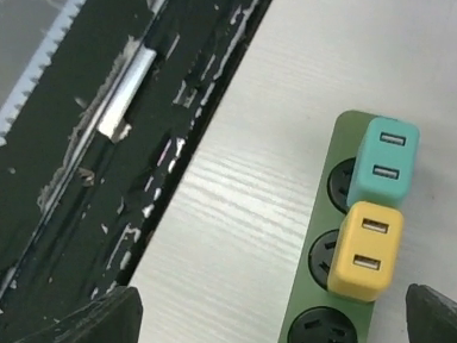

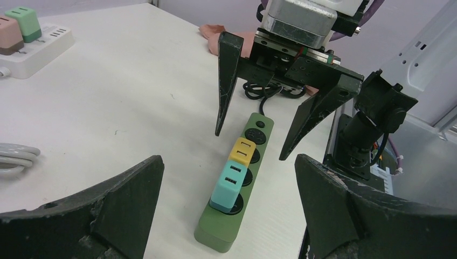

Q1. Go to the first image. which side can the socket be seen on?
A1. right

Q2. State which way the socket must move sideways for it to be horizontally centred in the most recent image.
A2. right

